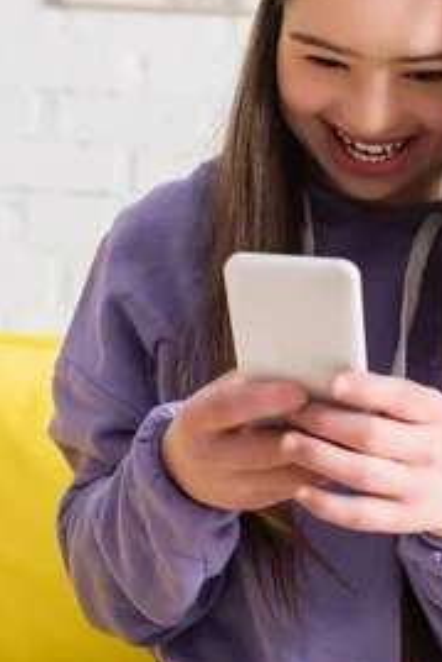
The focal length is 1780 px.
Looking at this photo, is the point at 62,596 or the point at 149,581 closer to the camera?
the point at 149,581

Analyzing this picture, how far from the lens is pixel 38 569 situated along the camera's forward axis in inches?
65.3

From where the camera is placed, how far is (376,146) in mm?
1260

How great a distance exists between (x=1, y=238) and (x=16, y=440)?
2.58 ft

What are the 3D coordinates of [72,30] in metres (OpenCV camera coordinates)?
(-0.20, -0.41, 2.42)

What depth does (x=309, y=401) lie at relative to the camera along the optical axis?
3.46 feet

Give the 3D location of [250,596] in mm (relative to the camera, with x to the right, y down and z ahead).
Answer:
(22, 191, 1297)

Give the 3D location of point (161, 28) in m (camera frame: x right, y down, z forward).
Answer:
(-0.08, -0.41, 2.40)

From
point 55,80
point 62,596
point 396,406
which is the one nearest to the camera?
point 396,406

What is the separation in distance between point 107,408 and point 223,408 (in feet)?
0.93

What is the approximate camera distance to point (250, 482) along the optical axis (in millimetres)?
1112

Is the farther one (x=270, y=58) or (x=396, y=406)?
(x=270, y=58)

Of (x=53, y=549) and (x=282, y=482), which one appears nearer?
(x=282, y=482)

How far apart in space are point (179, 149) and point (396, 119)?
1.21m

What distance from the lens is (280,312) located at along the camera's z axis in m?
1.00

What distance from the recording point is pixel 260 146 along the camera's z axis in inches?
51.3

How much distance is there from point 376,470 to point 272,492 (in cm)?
9

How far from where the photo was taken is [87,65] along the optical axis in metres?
2.42

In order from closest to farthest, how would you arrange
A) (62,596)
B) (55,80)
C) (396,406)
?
(396,406) < (62,596) < (55,80)

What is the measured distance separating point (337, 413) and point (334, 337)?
0.19 ft

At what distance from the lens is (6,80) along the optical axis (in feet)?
7.99

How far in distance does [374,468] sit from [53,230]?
1436 mm

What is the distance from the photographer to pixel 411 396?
41.4 inches
